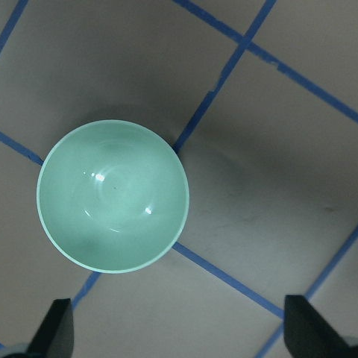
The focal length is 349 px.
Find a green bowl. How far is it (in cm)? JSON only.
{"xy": [113, 195], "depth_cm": 38.3}
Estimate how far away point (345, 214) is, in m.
0.387
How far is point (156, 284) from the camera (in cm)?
41.6
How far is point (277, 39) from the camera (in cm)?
36.1
